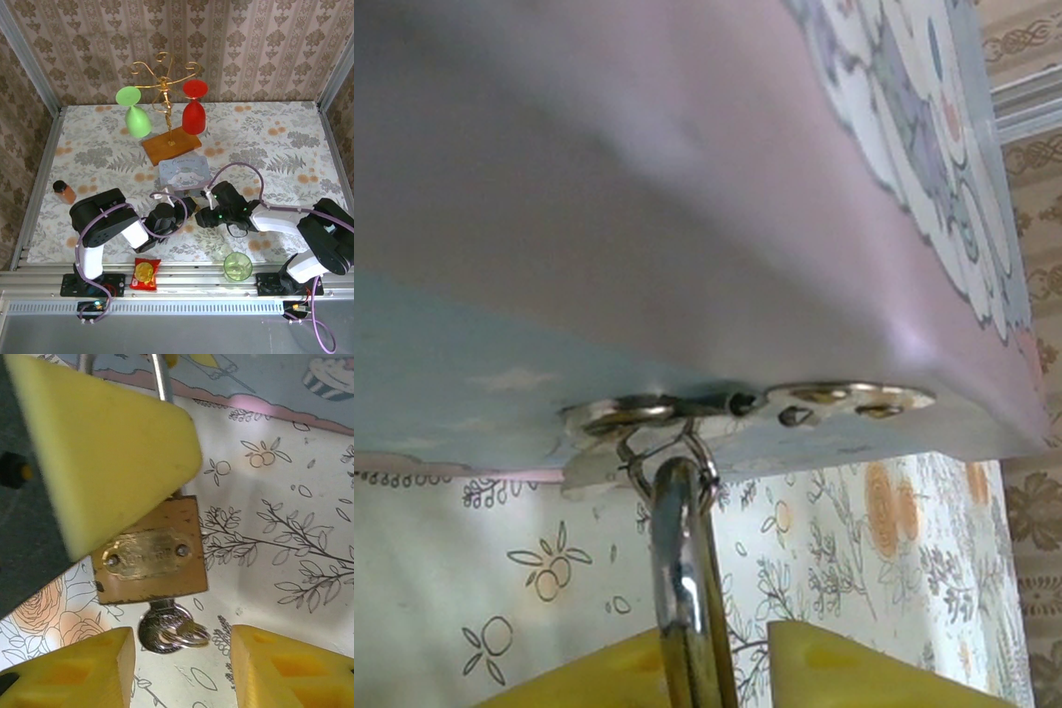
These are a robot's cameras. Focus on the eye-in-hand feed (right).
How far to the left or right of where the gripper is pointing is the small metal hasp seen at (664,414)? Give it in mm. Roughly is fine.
Left by 7 mm.
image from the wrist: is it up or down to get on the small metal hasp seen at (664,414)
Up.
